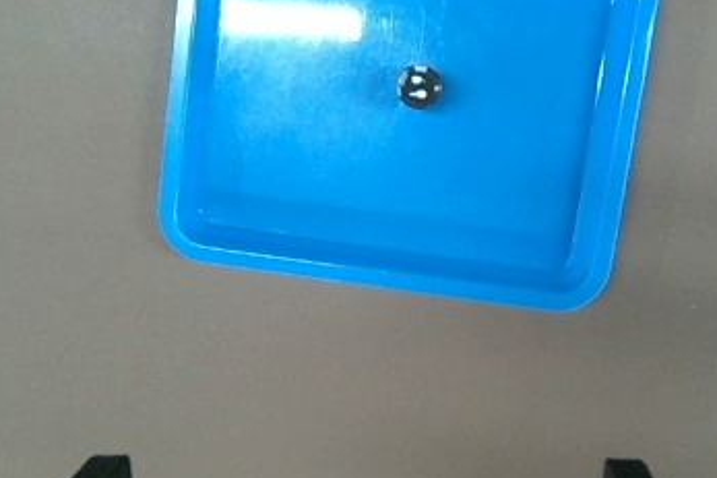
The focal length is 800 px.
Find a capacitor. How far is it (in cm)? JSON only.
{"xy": [424, 85], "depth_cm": 54.8}
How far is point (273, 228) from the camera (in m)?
0.611
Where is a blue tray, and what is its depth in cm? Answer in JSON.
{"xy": [224, 214], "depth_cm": 60.9}
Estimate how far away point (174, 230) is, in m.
0.585
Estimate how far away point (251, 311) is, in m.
0.621
